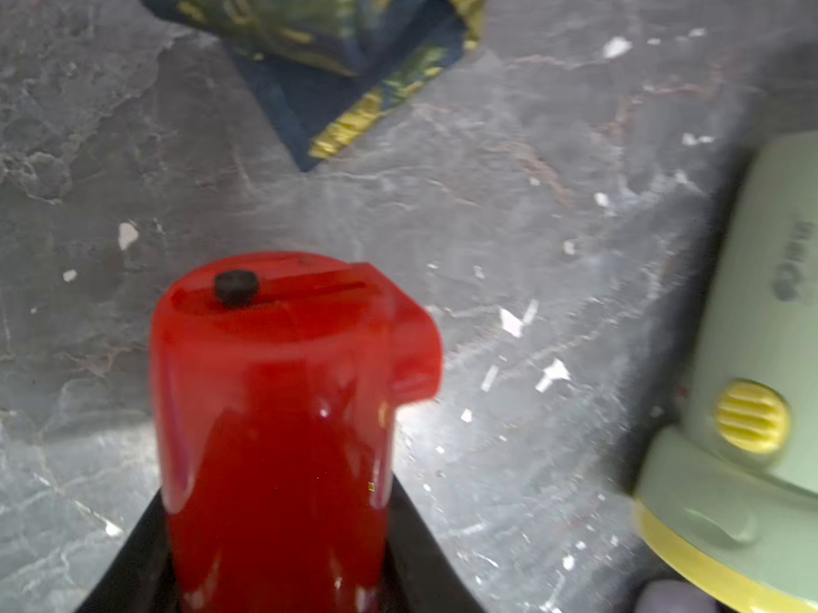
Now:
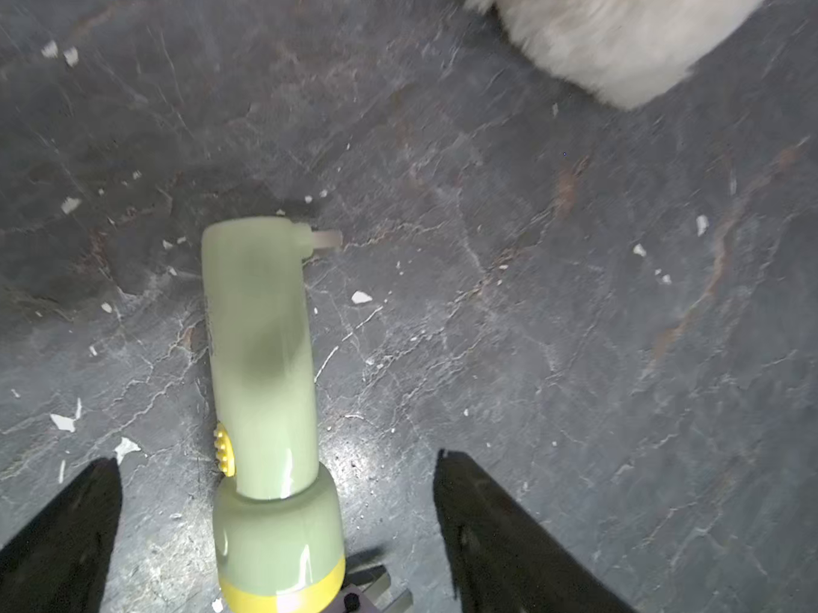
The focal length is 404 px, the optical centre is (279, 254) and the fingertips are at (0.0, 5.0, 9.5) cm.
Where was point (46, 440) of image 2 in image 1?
[487, 337]
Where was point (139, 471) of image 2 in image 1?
[558, 402]
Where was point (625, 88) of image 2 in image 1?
out of view
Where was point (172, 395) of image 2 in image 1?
[622, 327]
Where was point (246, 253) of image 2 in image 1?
out of view
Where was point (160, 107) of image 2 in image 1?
out of view
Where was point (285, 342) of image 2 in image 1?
out of view
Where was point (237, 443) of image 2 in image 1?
[800, 418]
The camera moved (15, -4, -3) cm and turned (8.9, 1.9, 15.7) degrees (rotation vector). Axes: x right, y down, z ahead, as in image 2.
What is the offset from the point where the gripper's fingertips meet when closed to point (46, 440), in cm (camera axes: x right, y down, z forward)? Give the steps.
In image 1: (487, 337)
Lens distortion: small
With the camera's turn undone = (487, 337) rotated by (-8.9, -1.9, -15.7) degrees = (500, 342)
Shift in x = 500 − 46 = 454 px
Pixels from centre = 500 − 279 = 221 px
Depth = (focal length × move right − pixels from centre × move ahead) / shift = (404 × 15 − 221 × (-3)) / 454 = (6060 − (-663)) / 454 = 6723 / 454 = 14.8 cm
Right of the camera ≈ -8.6 cm
Down from the camera ≈ 6.4 cm
From the fingertips = (right, down, depth) − fingertips = (-8.6, 6.4, 14.8) − (0.0, 5.0, 9.5) = (-8.6, 1.4, 5.3) cm
Would closing now pinch that exact spot? no
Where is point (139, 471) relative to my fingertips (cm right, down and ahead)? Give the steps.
In image 1: (558, 402)
Lens distortion: small
With the camera's turn undone = (558, 402) rotated by (-8.9, -1.9, -15.7) degrees = (592, 388)
Shift in x = 592 − 139 = 453 px
Pixels from centre = 592 − 279 = 313 px
Depth = (focal length × move right − pixels from centre × move ahead) / shift = (404 × 15 − 313 × (-3)) / 453 = (6060 − (-939)) / 453 = 6999 / 453 = 15.5 cm
Right of the camera ≈ -5.4 cm
Down from the camera ≈ 7.8 cm
From the fingertips = (right, down, depth) − fingertips = (-5.4, 7.8, 15.5) − (0.0, 5.0, 9.5) = (-5.4, 2.8, 6.0) cm
Would closing now pinch that exact spot? no
